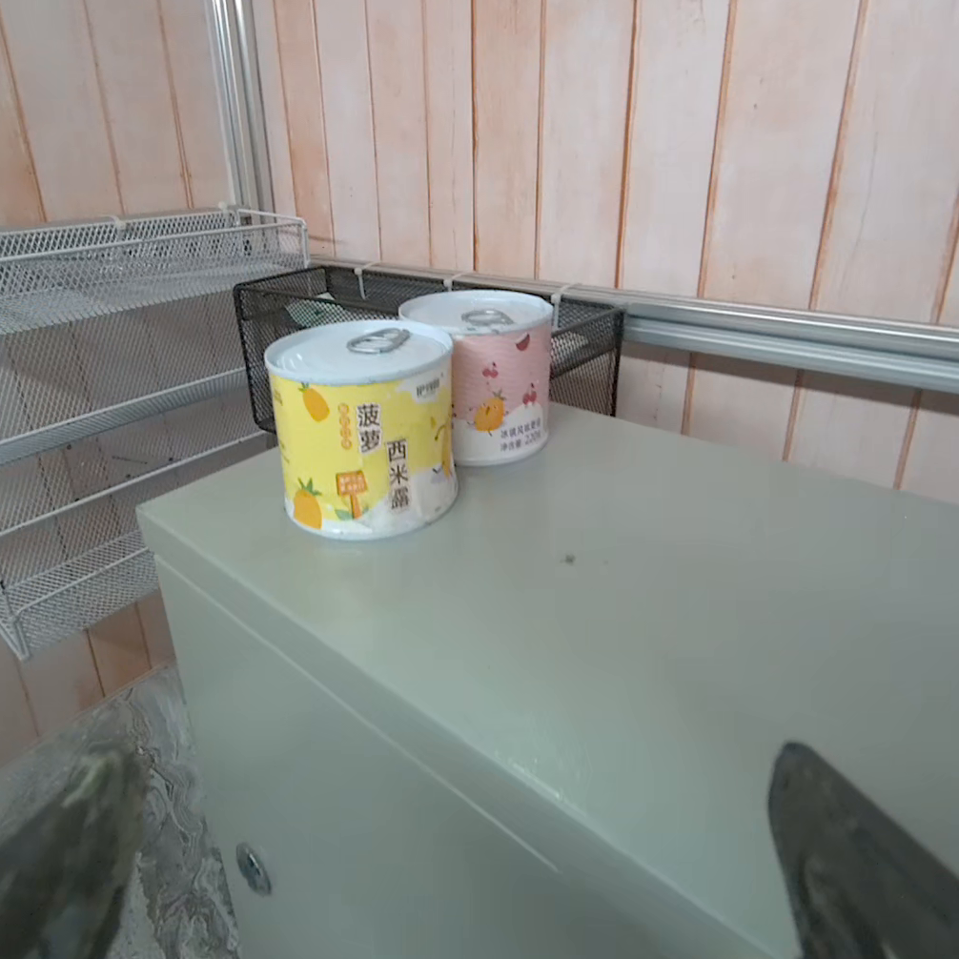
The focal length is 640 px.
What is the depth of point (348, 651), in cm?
19.4
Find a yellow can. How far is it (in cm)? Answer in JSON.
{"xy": [357, 375], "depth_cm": 22.6}
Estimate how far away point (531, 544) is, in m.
0.24
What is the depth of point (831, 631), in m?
0.19
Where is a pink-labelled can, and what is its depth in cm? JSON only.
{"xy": [497, 323], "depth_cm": 29.1}
